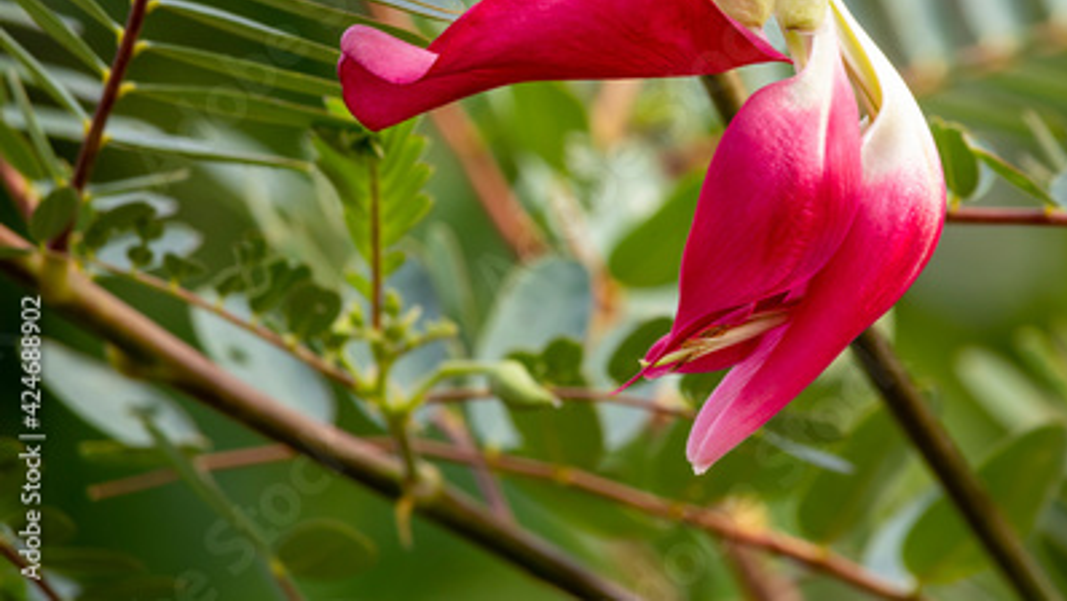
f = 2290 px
What's the 3D distance the pink red flower at x=765, y=183 to the flower petal at x=845, y=275?
A. 34 millimeters
B. 17 millimeters
Answer: B. 17 millimeters
Set the gripper width for the pink red flower at x=765, y=183: how wide is it?
A. 109 millimeters
B. 60 millimeters
Answer: B. 60 millimeters
Guess how far the pink red flower at x=765, y=183 is from the lens.
A. 872 millimeters
B. 257 millimeters
C. 1605 millimeters
D. 474 millimeters
Answer: B. 257 millimeters
